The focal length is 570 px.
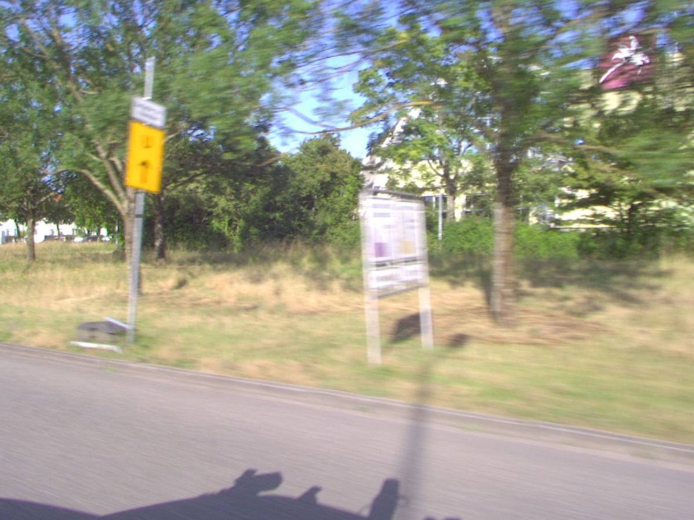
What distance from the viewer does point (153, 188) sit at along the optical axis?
7.87 meters

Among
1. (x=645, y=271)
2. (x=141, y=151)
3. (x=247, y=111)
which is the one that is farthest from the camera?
(x=645, y=271)

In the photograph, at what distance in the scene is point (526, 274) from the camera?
627 inches

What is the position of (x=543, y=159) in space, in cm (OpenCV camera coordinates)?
(920, -455, 2750)

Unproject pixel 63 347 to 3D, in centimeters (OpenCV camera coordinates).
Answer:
(-393, 117, 759)

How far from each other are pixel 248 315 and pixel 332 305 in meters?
1.99

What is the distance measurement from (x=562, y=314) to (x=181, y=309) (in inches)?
289

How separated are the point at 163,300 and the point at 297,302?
3.76 meters

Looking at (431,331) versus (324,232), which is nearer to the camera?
(431,331)

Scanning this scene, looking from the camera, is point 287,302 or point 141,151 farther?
point 287,302

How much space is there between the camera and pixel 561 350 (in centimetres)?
792

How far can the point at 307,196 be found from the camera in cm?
3441

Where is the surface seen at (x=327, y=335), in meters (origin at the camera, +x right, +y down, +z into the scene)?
(-0.31, 1.12, 8.81)

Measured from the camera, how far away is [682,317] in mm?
9650

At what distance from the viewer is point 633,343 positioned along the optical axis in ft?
27.8

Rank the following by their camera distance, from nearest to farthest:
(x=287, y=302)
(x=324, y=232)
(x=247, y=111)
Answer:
(x=247, y=111), (x=287, y=302), (x=324, y=232)

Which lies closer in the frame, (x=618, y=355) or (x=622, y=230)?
(x=618, y=355)

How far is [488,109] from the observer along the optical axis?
31.6 ft

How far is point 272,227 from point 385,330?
27210 mm

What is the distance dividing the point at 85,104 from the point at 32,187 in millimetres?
21224

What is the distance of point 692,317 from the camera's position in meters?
9.37

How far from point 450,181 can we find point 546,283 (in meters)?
16.1

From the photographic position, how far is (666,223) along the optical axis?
25.2 meters
